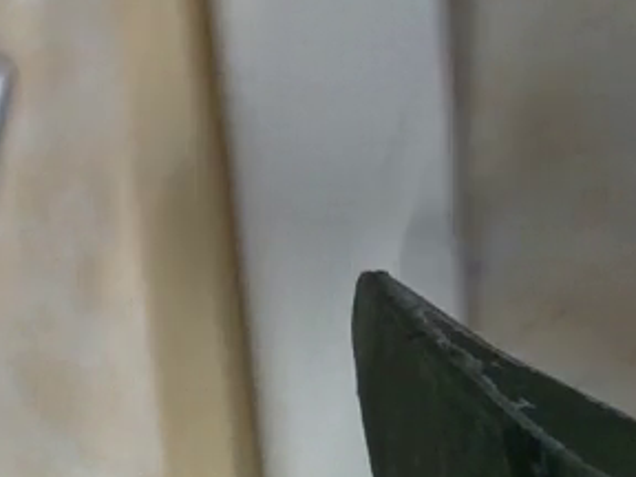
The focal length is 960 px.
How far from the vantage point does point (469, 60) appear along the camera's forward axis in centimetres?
15.3

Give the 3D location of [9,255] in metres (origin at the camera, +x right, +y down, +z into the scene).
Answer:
(-0.067, 0.004, 0.202)

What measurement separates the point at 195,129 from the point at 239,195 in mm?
14

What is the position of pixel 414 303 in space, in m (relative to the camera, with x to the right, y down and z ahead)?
(0.012, 0.008, 0.131)

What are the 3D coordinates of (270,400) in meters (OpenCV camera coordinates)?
(-0.010, 0.031, 0.185)

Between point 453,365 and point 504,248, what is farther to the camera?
point 504,248

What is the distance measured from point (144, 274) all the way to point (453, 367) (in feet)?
0.312

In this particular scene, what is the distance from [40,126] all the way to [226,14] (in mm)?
50

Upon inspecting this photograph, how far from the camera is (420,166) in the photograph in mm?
161

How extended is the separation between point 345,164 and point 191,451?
62 millimetres

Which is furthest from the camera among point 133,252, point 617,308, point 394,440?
point 133,252

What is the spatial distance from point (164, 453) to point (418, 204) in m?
0.078

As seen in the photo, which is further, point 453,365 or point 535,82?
point 535,82

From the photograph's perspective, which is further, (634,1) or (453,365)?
(634,1)

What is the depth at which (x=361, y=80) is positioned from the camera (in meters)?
0.160

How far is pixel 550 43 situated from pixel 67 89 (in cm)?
9.1

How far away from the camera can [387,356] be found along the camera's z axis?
0.440 feet

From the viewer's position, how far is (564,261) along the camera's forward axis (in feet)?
0.512

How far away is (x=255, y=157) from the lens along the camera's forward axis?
171 mm

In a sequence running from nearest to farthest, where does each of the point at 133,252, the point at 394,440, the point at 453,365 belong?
1. the point at 453,365
2. the point at 394,440
3. the point at 133,252

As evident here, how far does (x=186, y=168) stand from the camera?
17.1 cm

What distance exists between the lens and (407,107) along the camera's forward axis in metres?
0.159

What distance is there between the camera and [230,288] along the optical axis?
0.172 metres
